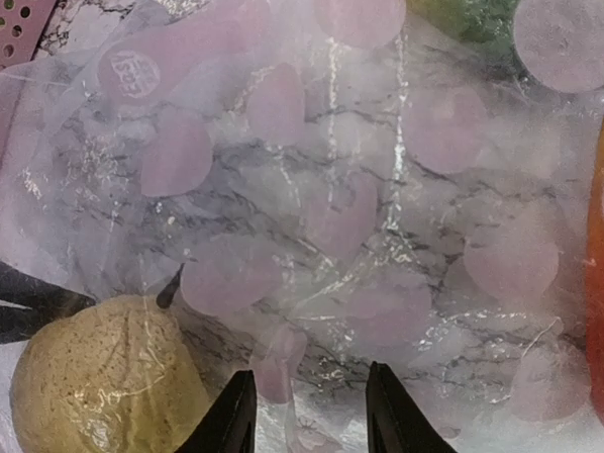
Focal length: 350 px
the yellow speckled fruit at pixel (94, 410) left-right offset: 2.4 inches left
